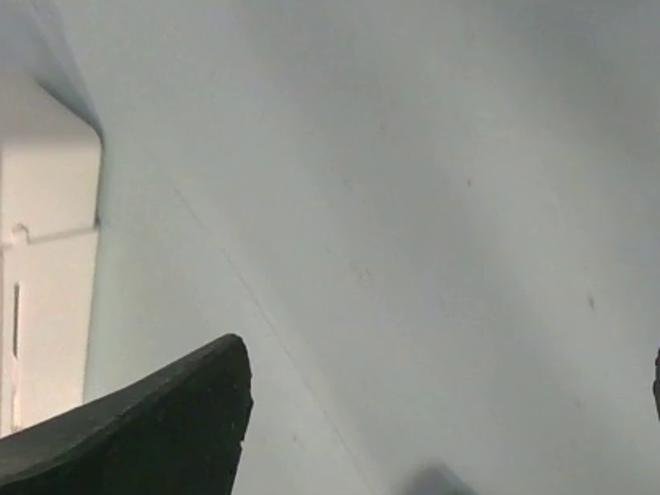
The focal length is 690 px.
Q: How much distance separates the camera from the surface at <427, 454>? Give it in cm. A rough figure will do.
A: about 29 centimeters
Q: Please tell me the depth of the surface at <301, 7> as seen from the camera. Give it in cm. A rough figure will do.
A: about 28 centimeters
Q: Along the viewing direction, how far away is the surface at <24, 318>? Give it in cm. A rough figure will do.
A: about 42 centimeters
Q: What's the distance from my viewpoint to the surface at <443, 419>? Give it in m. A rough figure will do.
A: about 0.28 meters
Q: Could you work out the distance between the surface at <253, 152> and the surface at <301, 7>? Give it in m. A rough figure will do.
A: about 0.07 meters
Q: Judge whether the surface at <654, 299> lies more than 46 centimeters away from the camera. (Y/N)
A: N
